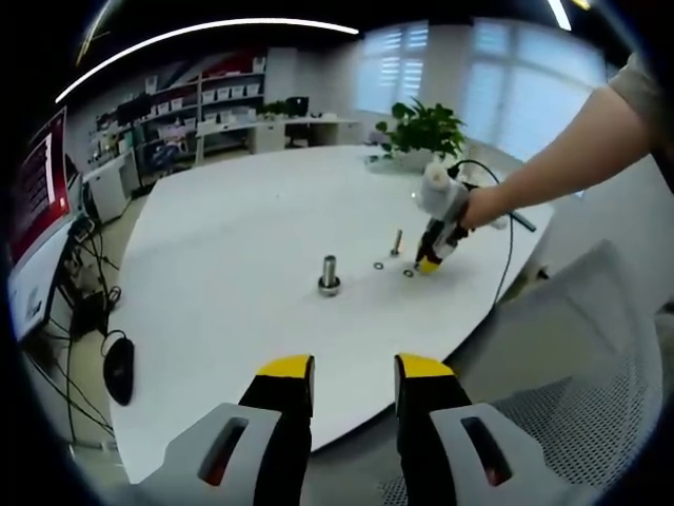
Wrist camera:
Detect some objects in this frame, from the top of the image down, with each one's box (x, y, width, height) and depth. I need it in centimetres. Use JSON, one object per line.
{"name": "black computer monitor", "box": [286, 97, 23, 20], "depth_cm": 310.8}
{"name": "green potted plant", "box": [371, 99, 93, 72], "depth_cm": 83.7}
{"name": "green potted plant", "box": [257, 100, 31, 20], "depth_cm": 270.6}
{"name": "white desk", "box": [196, 117, 166, 46], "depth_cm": 249.9}
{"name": "white desk", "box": [111, 147, 398, 336], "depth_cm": 37.6}
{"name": "metal bolt", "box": [318, 255, 22, 41], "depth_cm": 34.8}

